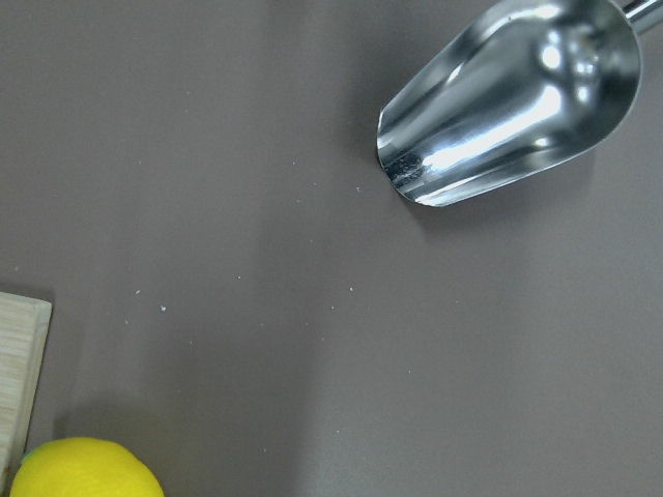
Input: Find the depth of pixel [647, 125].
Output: approximately 30.1 cm
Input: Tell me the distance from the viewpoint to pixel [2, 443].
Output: approximately 28.8 cm
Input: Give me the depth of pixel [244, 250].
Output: approximately 30.5 cm
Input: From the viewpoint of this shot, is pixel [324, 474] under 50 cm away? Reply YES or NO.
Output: YES
